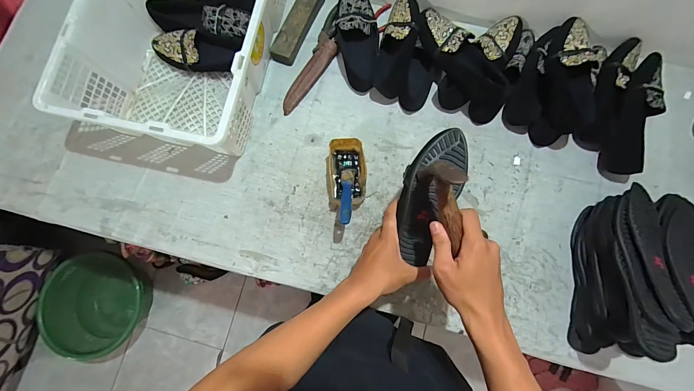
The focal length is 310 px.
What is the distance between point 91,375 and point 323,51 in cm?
156.6

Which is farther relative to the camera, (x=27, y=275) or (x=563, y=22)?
(x=27, y=275)

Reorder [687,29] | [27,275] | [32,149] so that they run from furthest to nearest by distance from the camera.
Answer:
[27,275], [32,149], [687,29]

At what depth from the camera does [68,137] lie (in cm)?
68.9

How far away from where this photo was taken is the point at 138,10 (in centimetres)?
68.5

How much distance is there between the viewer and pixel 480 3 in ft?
2.029

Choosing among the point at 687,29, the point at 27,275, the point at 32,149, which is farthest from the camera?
the point at 27,275

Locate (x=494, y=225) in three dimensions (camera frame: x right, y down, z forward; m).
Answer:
(0.305, 0.061, 0.637)

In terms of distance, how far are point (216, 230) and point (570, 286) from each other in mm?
723

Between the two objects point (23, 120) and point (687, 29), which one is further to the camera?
point (23, 120)

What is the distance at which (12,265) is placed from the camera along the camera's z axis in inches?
40.91

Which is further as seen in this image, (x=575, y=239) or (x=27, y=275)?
(x=27, y=275)

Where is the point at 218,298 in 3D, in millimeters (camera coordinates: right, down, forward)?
(-551, 442, 1330)

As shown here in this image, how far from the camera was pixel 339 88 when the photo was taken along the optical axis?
0.699 m

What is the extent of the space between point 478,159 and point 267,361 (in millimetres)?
562

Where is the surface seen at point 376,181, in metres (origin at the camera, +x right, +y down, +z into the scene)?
(0.064, -0.030, 0.667)

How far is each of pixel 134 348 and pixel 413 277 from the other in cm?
141.2

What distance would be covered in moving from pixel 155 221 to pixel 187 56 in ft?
1.175

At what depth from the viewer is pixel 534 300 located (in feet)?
1.993

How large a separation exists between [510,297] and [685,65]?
62.5 cm

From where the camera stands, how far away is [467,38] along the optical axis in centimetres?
63.5

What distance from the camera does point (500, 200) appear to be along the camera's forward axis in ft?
2.136

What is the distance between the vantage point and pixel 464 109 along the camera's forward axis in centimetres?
68.2
